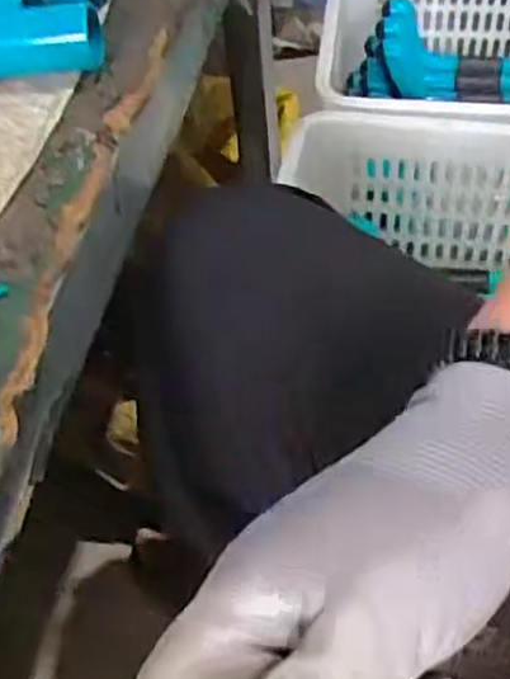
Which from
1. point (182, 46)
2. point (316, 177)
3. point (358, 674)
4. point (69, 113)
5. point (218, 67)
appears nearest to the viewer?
point (358, 674)

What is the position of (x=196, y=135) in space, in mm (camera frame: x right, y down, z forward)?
(-60, -210, 857)

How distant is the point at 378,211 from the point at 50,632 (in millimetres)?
554

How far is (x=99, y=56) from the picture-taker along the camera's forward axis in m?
0.384

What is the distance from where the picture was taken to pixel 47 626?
83.8cm

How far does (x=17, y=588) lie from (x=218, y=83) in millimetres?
537

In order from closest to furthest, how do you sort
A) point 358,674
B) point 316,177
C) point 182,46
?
point 358,674 → point 182,46 → point 316,177

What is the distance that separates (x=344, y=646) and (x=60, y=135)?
0.257 m

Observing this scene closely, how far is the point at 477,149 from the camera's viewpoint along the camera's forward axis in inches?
32.97

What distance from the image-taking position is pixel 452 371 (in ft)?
0.839

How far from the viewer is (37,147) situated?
0.366 m

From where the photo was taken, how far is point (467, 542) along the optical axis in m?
0.220

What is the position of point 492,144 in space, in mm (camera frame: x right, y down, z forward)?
(241, -198, 831)

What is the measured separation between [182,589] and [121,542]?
8.0 centimetres

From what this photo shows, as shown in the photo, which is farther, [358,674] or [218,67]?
[218,67]

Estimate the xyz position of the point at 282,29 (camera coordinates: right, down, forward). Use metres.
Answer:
(0.046, -0.515, 1.377)

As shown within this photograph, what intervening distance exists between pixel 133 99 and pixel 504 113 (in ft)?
1.740

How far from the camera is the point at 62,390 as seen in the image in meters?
0.342

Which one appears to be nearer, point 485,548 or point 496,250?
point 485,548

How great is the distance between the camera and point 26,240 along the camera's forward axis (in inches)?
13.01

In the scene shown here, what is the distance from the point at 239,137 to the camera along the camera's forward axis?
851 mm

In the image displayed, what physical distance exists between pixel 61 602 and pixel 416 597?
71.1 centimetres

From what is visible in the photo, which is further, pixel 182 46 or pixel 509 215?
pixel 509 215
